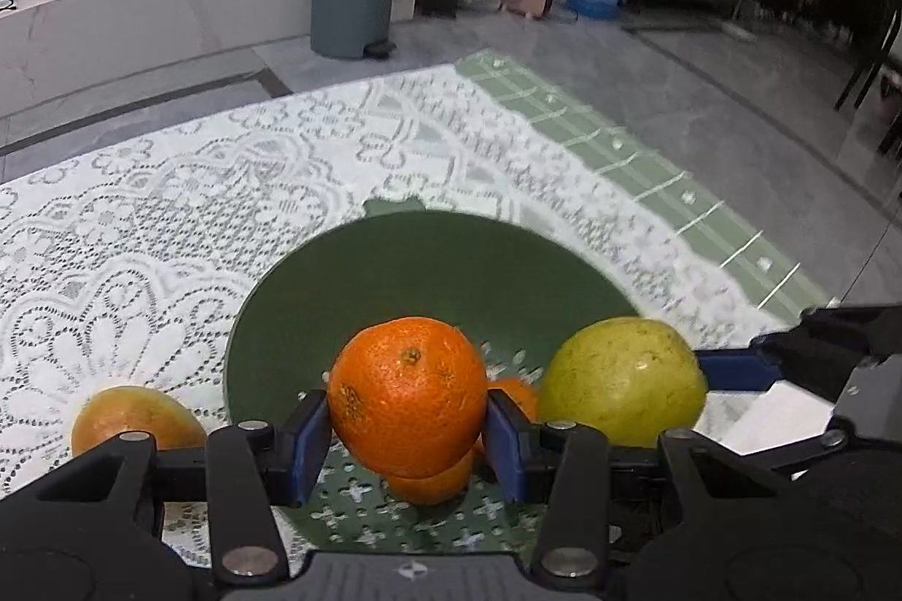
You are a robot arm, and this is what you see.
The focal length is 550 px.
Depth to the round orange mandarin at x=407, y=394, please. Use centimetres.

Close to 13.0 centimetres.

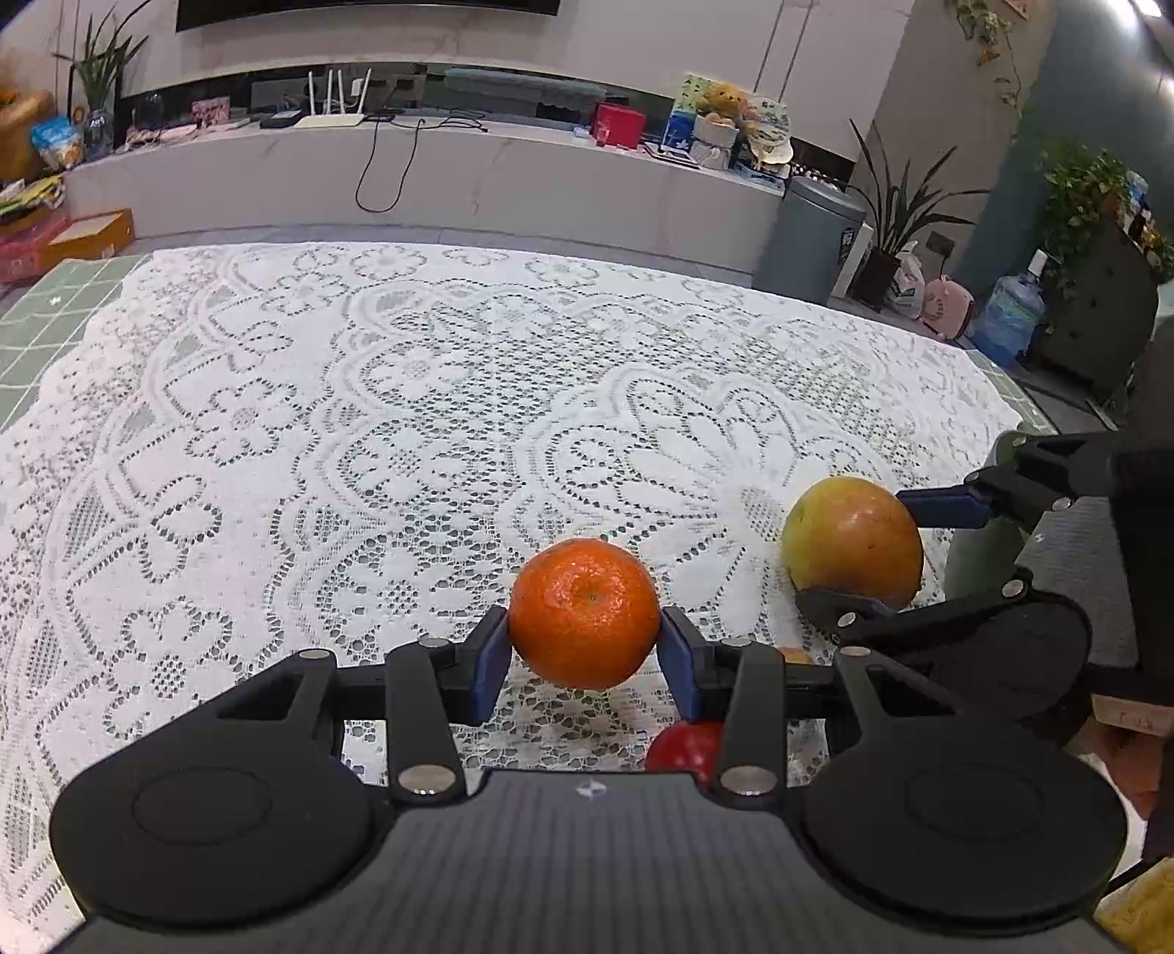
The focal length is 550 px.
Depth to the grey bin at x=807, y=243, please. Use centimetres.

Close to 140.1 centimetres.

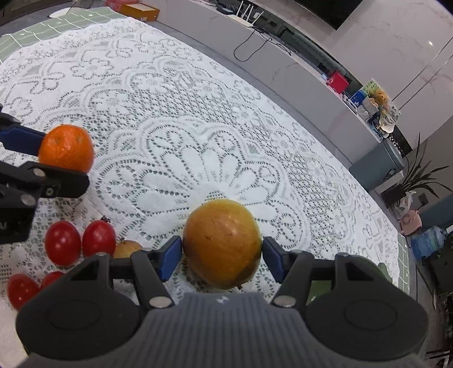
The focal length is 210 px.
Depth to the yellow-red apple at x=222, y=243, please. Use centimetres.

Close to 12.2 centimetres.

